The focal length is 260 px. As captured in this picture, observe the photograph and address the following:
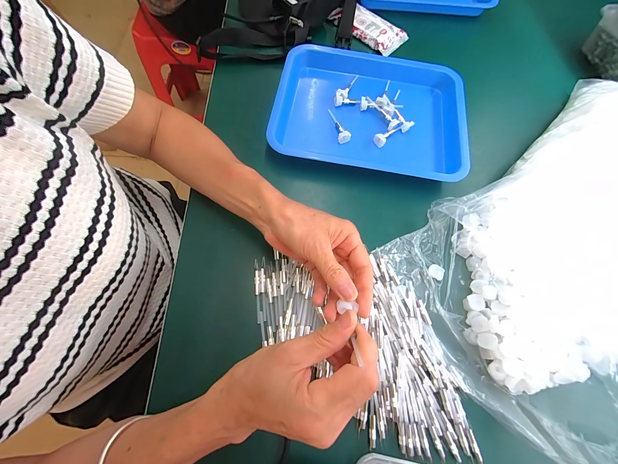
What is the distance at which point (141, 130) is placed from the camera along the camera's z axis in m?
0.30

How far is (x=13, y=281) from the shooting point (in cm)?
18.7

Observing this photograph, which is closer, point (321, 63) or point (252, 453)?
point (252, 453)

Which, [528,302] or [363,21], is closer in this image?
[528,302]

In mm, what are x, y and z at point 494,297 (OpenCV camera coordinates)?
(219, 77, 310)

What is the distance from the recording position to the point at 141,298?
31.6 cm

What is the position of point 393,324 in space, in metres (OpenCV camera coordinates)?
(0.095, 0.104, 0.294)

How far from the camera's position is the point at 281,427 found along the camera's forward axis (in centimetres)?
16.9

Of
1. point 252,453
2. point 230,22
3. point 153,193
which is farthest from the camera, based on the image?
point 230,22

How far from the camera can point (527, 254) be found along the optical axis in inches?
12.72

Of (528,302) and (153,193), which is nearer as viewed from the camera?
(528,302)

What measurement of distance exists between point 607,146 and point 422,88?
0.26 meters

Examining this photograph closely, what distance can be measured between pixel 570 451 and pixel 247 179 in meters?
0.40

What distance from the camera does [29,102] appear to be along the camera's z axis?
0.595ft

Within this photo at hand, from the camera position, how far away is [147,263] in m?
0.31

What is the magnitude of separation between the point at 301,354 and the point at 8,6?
0.975ft

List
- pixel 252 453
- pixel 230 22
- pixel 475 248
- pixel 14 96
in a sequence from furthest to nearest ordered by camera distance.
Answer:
pixel 230 22, pixel 475 248, pixel 252 453, pixel 14 96

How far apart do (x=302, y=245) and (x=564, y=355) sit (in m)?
0.32

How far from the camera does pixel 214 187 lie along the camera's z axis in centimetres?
30.1

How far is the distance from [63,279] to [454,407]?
0.38 metres

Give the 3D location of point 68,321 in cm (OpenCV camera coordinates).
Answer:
(-20.6, 7.7, 22.5)

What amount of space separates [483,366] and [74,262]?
41.8 centimetres

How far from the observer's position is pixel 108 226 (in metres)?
0.24
